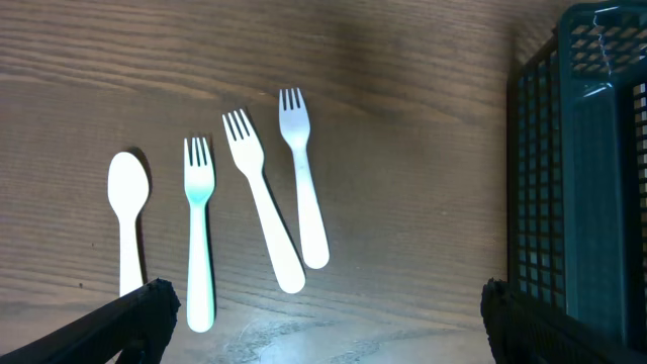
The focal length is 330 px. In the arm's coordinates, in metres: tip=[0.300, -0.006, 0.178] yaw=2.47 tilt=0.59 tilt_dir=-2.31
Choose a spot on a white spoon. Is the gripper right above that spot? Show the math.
White spoon: pixel (126, 173)
Where the gripper would land: (315, 250)
Gap right in the image ≈ -0.161 m
Gap up in the image ≈ 0.063 m
Image right, in the arm's axes = (cos(yaw), sin(yaw)) = (cos(2.47), sin(2.47)) = (-0.783, 0.622)
Image up, in the arm's axes = (-sin(yaw), cos(yaw)) = (-0.622, -0.783)
Move = gap right · image right + gap up · image up = -0.161 · (-0.783, 0.622) + 0.063 · (-0.622, -0.783) = (0.087, -0.149) m
New position = tip + move = (0.300, -0.006) + (0.087, -0.149) = (0.387, -0.155) m
Distance to move = √(0.087² + (-0.149)²) = 0.173 m
Lined up (within 0.02 m)? 0.173 ≥ 0.02, so no
